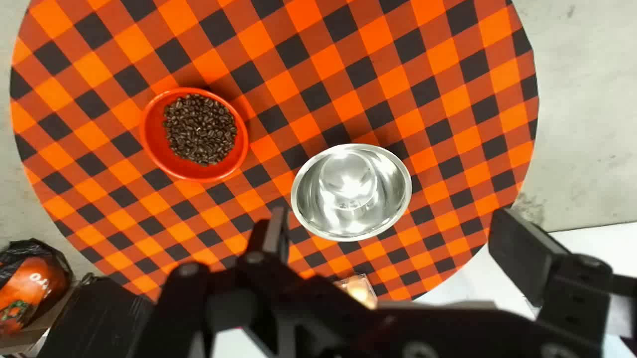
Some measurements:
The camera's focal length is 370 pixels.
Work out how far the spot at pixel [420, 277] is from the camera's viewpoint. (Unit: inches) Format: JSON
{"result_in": 32.9}
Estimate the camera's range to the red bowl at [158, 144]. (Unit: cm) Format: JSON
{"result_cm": 60.9}
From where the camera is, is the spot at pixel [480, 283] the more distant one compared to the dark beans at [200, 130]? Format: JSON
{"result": true}
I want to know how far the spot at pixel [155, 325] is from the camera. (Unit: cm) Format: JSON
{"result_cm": 8.6}
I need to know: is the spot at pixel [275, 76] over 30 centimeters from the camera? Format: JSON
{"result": true}
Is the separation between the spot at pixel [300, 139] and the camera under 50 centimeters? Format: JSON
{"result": false}
